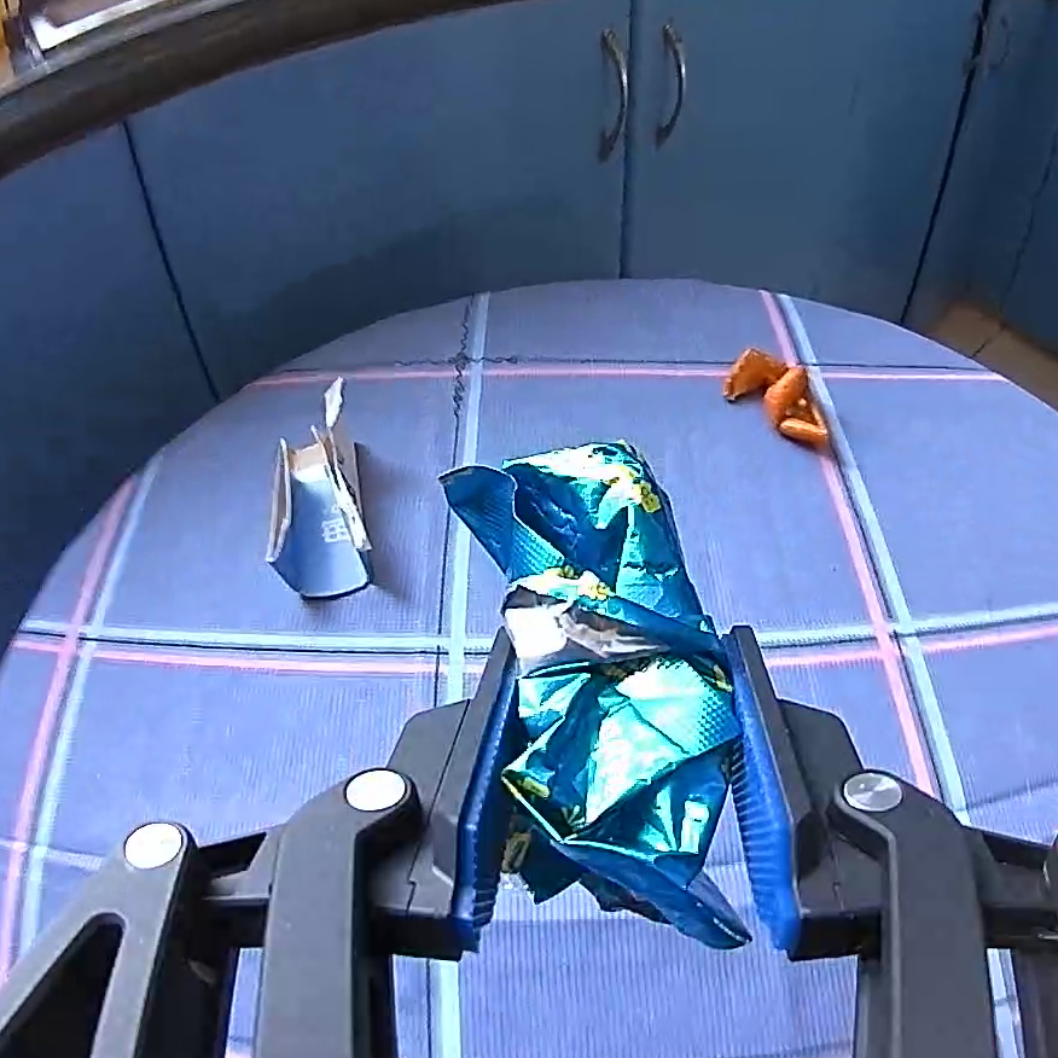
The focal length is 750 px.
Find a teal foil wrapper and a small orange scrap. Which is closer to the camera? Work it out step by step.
Teal foil wrapper: at (616, 784), depth: about 8.6 cm
Small orange scrap: at (763, 375), depth: about 34.9 cm
Comparison: 8.6 < 34.9
Answer: teal foil wrapper
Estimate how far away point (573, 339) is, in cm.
38.0
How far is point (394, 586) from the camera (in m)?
0.277
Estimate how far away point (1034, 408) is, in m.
0.365
